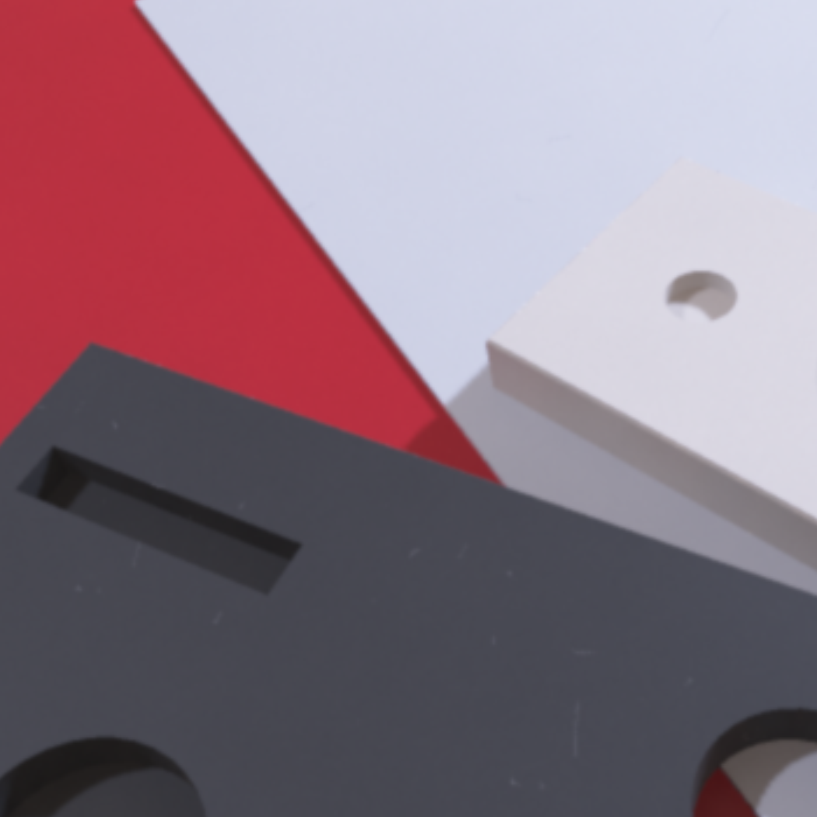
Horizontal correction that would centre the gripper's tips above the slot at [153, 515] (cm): 8
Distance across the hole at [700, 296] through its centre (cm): 1
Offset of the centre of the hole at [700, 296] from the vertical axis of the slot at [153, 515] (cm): 8
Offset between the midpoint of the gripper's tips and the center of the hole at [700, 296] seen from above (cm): 9
